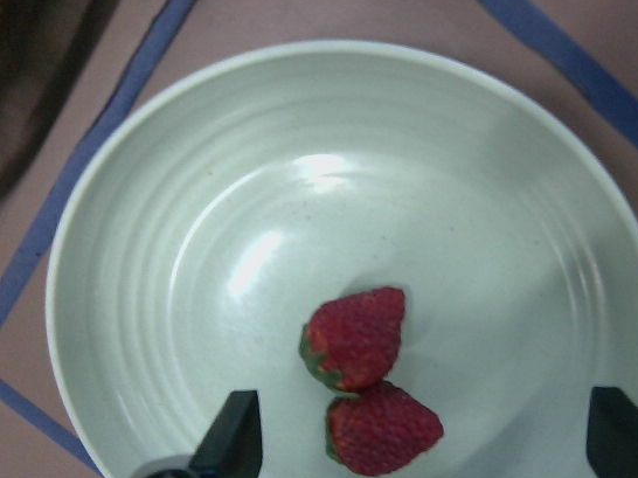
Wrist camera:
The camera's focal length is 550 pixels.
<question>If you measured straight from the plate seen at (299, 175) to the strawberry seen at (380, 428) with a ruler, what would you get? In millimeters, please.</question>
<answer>84</answer>
